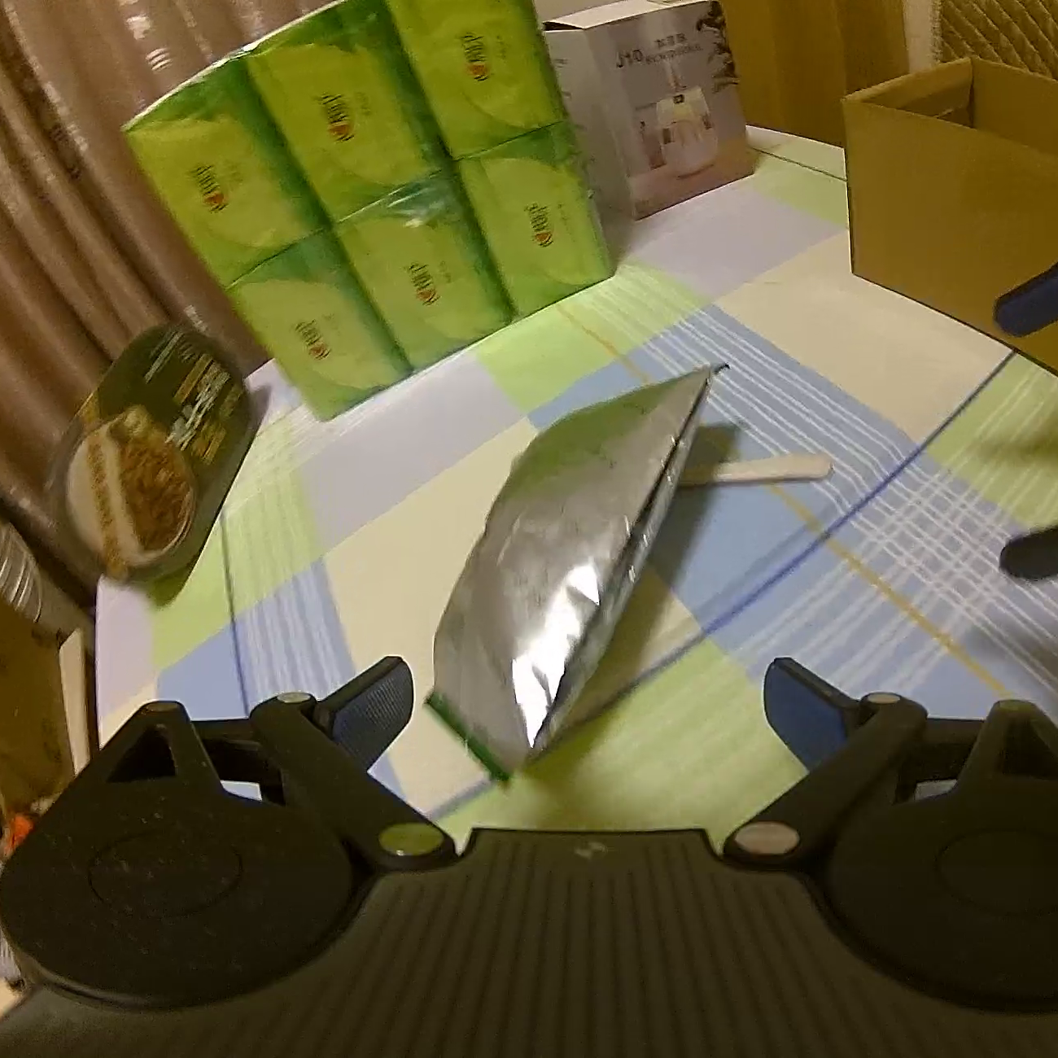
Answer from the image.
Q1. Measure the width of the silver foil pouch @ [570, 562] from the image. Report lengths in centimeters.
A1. 6.4

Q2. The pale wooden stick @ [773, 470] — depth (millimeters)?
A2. 281

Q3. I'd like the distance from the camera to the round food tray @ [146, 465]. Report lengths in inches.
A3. 13.0

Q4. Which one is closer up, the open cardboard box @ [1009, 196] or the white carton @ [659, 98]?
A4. open cardboard box

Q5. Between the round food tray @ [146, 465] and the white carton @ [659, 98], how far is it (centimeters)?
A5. 47.0

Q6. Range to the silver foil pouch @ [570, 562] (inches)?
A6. 8.7

